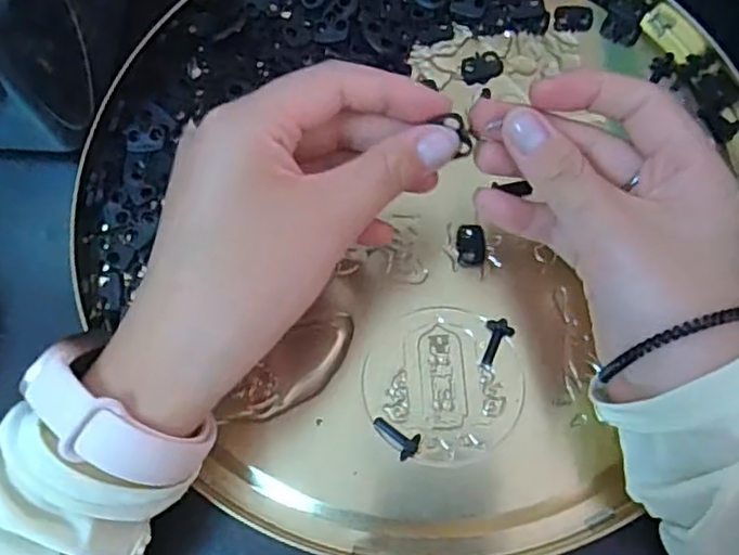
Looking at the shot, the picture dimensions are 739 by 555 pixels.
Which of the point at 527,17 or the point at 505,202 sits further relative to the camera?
the point at 527,17

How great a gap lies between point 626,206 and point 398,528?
0.161m

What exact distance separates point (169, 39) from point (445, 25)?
0.133 metres

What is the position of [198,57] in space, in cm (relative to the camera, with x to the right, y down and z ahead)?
(-8.2, -10.6, 33.1)

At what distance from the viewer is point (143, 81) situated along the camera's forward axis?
322 mm

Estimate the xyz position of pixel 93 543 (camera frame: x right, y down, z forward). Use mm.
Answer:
(-83, 80, 206)

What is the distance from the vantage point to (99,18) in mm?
313

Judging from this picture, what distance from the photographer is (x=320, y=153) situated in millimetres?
250

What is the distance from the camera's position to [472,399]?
276mm

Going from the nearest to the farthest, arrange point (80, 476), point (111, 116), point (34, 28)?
1. point (80, 476)
2. point (34, 28)
3. point (111, 116)

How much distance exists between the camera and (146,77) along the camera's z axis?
322 millimetres

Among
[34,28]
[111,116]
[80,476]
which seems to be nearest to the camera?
[80,476]

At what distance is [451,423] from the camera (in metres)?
0.274

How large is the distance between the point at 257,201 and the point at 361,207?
3.5cm

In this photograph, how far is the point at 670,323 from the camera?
208 mm

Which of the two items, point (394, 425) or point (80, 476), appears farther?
point (394, 425)

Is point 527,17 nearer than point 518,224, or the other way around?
point 518,224

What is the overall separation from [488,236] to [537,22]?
115mm

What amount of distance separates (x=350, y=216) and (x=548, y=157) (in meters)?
0.073

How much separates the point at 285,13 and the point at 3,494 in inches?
9.64

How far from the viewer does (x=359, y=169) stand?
0.748ft

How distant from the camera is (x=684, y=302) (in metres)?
0.209

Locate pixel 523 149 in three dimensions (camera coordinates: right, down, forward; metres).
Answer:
(0.055, -0.045, 0.243)
